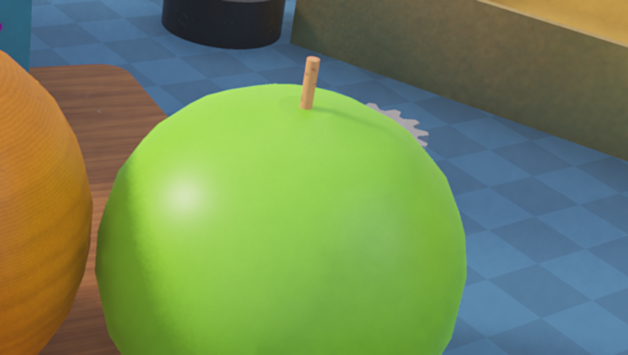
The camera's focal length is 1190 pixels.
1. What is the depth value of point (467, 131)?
414 mm
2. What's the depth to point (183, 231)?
215 mm
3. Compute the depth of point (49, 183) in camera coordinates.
218 mm
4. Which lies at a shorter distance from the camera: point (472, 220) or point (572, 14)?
point (472, 220)
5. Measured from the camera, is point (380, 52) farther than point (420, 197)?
yes
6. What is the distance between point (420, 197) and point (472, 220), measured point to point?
133 mm
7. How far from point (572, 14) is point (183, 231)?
367 mm
